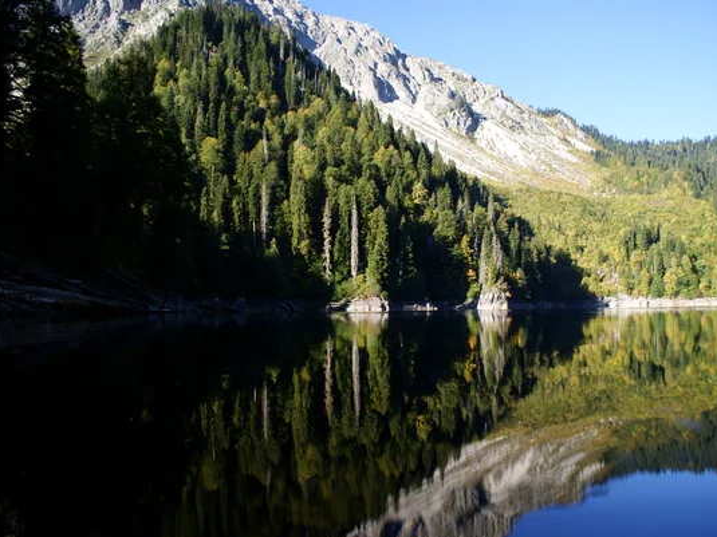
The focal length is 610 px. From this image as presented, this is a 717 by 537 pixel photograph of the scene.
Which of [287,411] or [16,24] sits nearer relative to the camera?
[287,411]

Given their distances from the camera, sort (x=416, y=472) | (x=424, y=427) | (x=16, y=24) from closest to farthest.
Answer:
(x=416, y=472)
(x=424, y=427)
(x=16, y=24)

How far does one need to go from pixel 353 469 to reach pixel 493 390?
9.81 metres

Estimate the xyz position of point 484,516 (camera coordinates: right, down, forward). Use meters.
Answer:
(1.98, 3.90, 9.48)

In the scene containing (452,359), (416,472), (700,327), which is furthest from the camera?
(700,327)

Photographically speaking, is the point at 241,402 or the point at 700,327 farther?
the point at 700,327

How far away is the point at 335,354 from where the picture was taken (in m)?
28.7

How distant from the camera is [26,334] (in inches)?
1081

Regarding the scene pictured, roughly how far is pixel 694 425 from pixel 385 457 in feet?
26.5

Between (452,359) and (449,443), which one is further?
(452,359)

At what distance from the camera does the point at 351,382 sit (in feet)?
66.6

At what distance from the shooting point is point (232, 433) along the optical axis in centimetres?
1283

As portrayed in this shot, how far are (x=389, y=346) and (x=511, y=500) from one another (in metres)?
23.3

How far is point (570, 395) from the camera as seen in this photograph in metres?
18.9

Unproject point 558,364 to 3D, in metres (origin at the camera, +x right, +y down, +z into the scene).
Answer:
(8.68, 4.19, 26.08)

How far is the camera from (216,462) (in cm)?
1079

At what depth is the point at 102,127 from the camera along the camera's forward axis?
48696 mm

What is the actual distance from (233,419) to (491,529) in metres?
7.03

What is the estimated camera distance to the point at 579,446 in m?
13.1

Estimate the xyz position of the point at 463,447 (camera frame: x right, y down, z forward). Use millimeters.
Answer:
(2239, 3844, 12900)

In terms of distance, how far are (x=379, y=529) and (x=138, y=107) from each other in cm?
4760

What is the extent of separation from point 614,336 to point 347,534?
39.9 metres

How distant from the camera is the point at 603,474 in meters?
11.2
